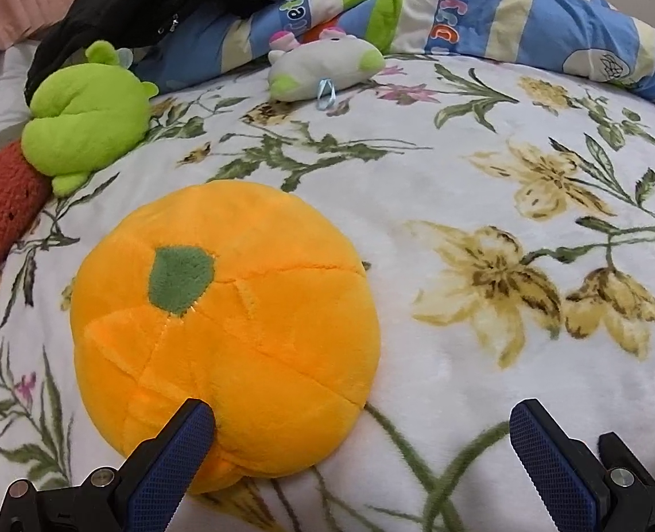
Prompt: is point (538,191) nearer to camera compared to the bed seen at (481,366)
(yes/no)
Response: No.

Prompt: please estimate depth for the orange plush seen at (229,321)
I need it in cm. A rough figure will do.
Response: Roughly 12 centimeters.

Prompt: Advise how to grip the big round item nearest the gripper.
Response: Squeeze gently; it's soft and compressible.

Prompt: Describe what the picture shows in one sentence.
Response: A robot gripper is positioned over a white floral bedsheet with a round orange plush toy up close and a green plush, a pale plush and a patterned blue cover farther back.

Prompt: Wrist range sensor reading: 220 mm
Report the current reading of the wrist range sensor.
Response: 220 mm

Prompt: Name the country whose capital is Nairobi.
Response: Nairobi is the capital of Kenya.

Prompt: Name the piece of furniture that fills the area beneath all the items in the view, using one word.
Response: Bed

